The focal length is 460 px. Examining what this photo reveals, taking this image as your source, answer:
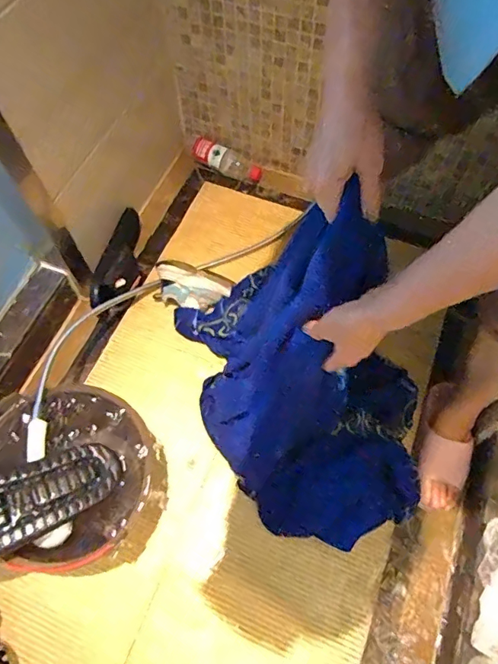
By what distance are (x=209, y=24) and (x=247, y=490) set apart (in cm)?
91.9

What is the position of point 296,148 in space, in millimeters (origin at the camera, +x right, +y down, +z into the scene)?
(117, -451, 1144)

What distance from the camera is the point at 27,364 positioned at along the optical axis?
3.064 feet

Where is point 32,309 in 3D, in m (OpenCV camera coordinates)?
(-0.437, -0.045, 0.937)

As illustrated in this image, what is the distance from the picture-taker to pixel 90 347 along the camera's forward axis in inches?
39.37

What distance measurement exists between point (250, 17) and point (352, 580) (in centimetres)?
106.6

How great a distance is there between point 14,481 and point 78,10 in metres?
0.751

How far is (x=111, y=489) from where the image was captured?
0.682 m

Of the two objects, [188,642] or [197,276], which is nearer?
[188,642]

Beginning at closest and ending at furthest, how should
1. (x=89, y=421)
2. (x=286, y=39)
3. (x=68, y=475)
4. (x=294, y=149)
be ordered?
1. (x=68, y=475)
2. (x=89, y=421)
3. (x=286, y=39)
4. (x=294, y=149)

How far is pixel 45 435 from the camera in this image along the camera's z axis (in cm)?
71.6

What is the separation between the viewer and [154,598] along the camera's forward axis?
0.781 metres

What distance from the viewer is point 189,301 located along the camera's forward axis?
0.995 m

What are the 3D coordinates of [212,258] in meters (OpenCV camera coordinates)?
(-0.084, -0.171, 1.083)

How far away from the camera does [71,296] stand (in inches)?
40.13

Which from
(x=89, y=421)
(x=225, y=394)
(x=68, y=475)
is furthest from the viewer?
(x=225, y=394)

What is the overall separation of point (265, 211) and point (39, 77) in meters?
0.543

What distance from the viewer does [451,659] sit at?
0.720 meters

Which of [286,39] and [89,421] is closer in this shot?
[89,421]

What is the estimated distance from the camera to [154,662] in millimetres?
741

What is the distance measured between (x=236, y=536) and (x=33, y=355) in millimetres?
536

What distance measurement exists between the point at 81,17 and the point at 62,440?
27.38 inches

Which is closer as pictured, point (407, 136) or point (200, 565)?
point (407, 136)
